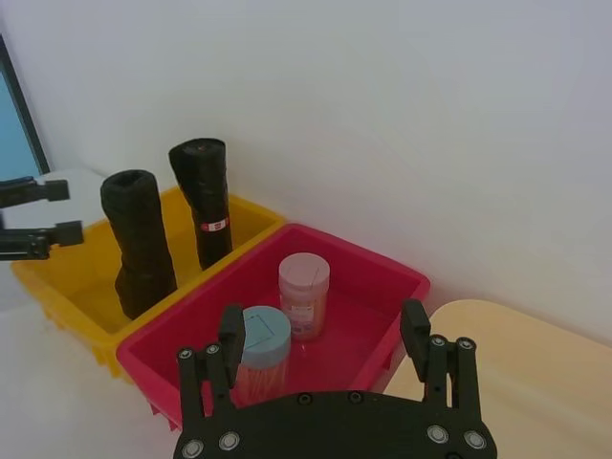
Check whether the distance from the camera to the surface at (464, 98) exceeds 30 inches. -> No
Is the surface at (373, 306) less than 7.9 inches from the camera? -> No
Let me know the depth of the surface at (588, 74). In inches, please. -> 9.7 inches
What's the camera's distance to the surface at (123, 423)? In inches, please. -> 12.3 inches
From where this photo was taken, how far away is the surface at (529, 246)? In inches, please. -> 12.7 inches
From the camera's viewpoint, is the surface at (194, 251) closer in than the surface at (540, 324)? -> No
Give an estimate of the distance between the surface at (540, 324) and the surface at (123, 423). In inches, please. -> 14.3 inches
